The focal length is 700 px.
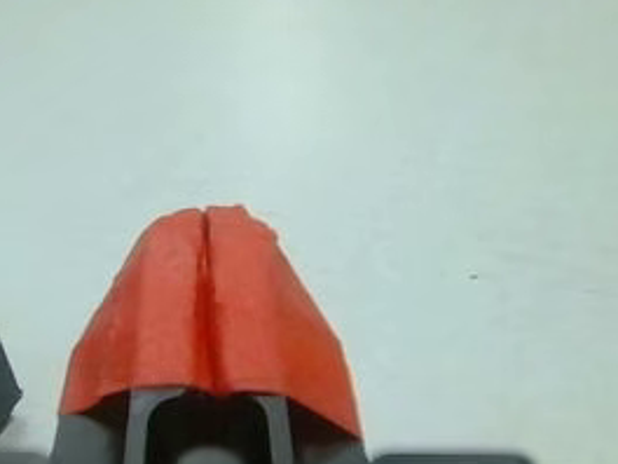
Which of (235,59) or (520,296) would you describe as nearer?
(520,296)

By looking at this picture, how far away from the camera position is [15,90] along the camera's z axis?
0.46m

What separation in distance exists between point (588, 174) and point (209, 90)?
223 mm

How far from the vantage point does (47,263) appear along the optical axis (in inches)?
11.35

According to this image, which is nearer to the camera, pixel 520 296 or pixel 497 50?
pixel 520 296

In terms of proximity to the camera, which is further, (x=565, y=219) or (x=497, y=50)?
(x=497, y=50)

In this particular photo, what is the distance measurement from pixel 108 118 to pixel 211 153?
0.08 meters

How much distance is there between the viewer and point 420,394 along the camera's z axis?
0.750 ft

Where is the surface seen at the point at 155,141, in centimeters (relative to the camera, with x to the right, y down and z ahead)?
(-8.6, -5.1, 38.8)

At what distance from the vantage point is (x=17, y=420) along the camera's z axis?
21.3 centimetres

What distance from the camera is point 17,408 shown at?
0.709 ft

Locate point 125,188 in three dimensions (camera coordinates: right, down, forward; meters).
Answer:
(-0.092, -0.022, 0.343)

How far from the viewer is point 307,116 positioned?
41.4cm

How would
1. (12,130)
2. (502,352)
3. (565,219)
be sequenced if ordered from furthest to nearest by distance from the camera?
(12,130)
(565,219)
(502,352)

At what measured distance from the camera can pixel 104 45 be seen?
1.715 feet

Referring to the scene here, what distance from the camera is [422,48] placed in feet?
1.65

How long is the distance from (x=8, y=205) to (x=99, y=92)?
0.462ft

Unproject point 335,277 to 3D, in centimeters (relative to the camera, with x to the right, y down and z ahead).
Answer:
(1.0, 1.8, 28.3)

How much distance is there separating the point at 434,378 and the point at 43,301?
151mm

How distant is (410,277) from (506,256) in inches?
1.68

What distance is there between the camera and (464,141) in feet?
1.26

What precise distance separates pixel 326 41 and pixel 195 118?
0.15 m

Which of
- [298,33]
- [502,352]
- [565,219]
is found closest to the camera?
[502,352]
